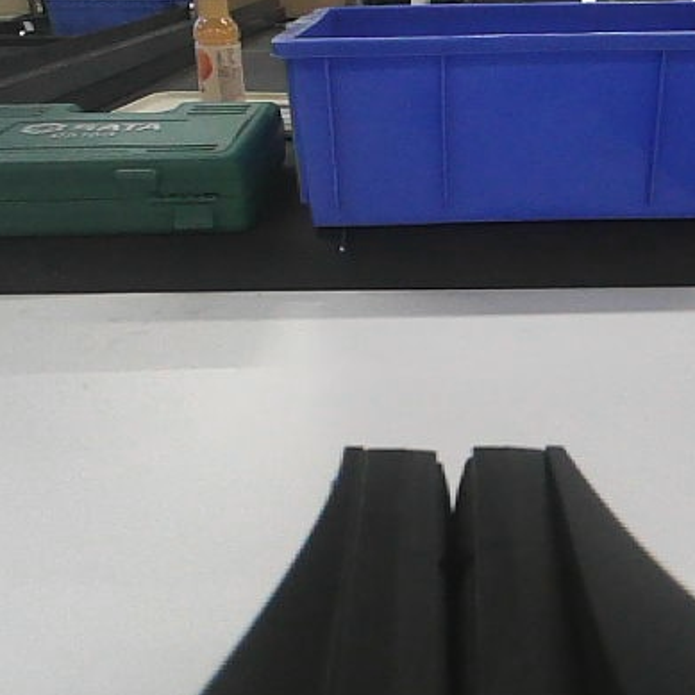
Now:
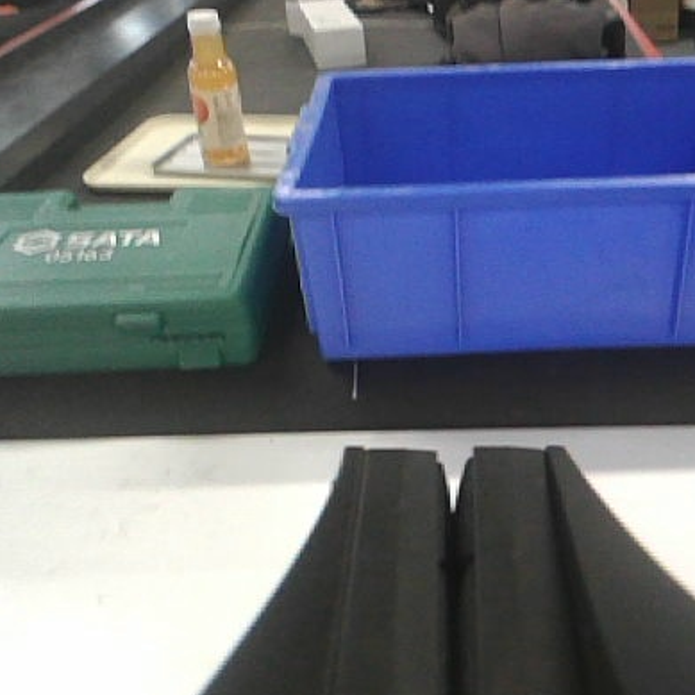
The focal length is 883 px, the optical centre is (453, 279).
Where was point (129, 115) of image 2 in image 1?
[134, 95]
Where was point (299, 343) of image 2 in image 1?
[290, 218]
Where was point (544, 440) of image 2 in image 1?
[525, 290]
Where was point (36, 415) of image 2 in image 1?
[31, 270]
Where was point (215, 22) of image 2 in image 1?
out of view
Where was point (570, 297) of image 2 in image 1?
[551, 161]
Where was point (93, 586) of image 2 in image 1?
[80, 379]
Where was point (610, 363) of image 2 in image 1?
[589, 233]
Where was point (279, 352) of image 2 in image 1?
[271, 223]
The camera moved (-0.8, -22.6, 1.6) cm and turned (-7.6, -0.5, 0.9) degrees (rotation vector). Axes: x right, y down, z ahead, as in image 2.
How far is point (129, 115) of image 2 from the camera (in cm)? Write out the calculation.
In image 1: (134, 95)
Lens distortion: small
Without the rotation = (134, 95) rotated by (7.6, 0.5, -0.9) degrees = (127, -25)
Disparity in y = -25 - 115 = -140 px
Pixels from centre = -25 - 279 = -304 px
Depth = (focal length × move down - pixels from centre × move ahead) / disparity = (883 × (-22.6) - (-304) × 1.6) / (-140) = (-19955.8 - (-486.4)) / (-140) = -19469.4 / (-140) = 139.1 cm
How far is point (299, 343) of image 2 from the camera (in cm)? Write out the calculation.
In image 1: (290, 218)
Lens distortion: small
Without the rotation = (290, 218) rotated by (7.6, 0.5, -0.9) degrees = (293, 101)
Disparity in y = 101 - 343 = -242 px
Pixels from centre = 101 - 279 = -178 px
Depth = (focal length × move down - pixels from centre × move ahead) / disparity = (883 × (-22.6) - (-178) × 1.6) / (-242) = (-19955.8 - (-284.8)) / (-242) = -19671 / (-242) = 81.3 cm
